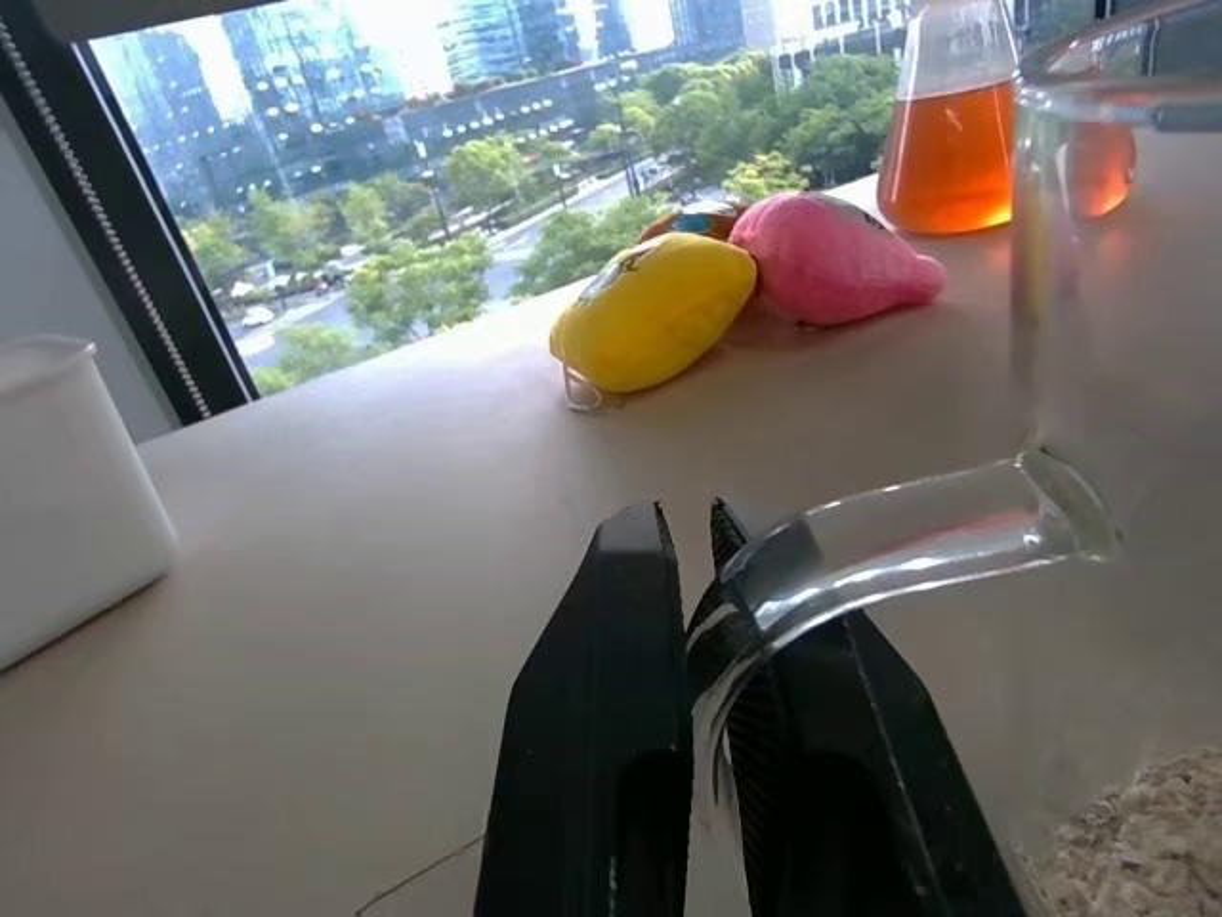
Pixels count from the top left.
Operator: How long is the pink toy at <831, 258> physically?
Robot: Roughly 8.4 centimetres at its longest.
Operator: What's the depth to the pink toy at <831, 258>?
Robot: Estimated at 33.9 centimetres.
Operator: Before I do anything, I need to know how wide the pink toy at <831, 258> is.
Robot: I'd say 5.6 centimetres.
